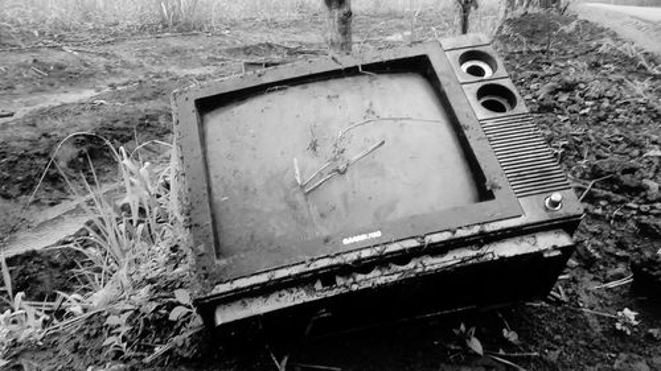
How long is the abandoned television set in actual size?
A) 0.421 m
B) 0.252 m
A)
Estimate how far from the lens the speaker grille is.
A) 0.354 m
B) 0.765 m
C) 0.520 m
B)
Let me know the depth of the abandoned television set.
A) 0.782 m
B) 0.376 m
A)
